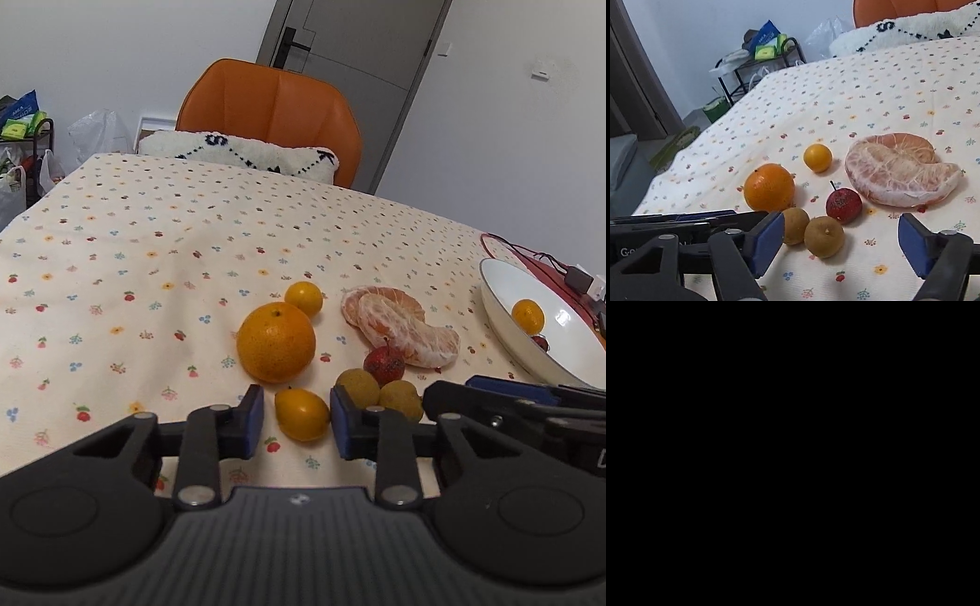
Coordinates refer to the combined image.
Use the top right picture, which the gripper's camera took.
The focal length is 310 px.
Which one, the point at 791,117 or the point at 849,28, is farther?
the point at 849,28

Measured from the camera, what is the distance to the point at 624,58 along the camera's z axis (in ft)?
8.199

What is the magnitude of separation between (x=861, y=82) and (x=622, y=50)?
2.826 meters

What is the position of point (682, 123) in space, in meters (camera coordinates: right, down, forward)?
(-1.090, -0.250, 2.828)

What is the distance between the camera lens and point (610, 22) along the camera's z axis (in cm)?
230.6

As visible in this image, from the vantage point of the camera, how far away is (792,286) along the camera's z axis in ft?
0.613

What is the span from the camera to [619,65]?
2.580 m

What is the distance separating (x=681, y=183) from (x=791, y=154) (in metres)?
0.143

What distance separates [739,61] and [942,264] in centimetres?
215.6

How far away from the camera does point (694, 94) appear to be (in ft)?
9.088

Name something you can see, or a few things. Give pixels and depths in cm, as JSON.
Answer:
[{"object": "longan", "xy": [824, 236], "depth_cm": 18.8}]

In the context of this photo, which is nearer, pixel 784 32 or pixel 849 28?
pixel 849 28

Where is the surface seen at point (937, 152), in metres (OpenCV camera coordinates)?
(0.117, 0.002, 0.233)

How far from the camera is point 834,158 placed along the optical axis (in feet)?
0.930

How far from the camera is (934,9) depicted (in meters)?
0.757

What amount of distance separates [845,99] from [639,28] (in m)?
2.703

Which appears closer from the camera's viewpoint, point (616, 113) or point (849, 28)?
point (849, 28)

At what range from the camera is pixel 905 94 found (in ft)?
1.070
